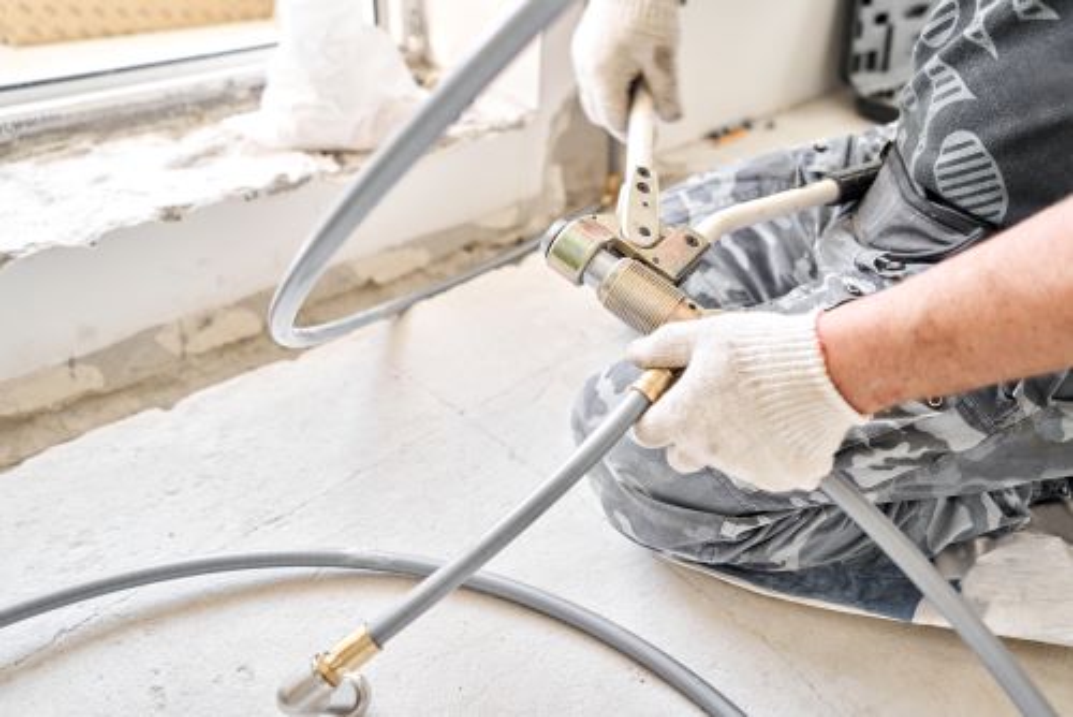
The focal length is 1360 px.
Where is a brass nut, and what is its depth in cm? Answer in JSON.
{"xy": [346, 655], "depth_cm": 77.9}
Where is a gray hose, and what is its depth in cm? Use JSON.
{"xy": [511, 522], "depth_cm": 72.9}
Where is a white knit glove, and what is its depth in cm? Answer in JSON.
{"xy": [745, 400], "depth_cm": 74.7}
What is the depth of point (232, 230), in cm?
116.7
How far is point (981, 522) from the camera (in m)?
0.96
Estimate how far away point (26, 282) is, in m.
1.06
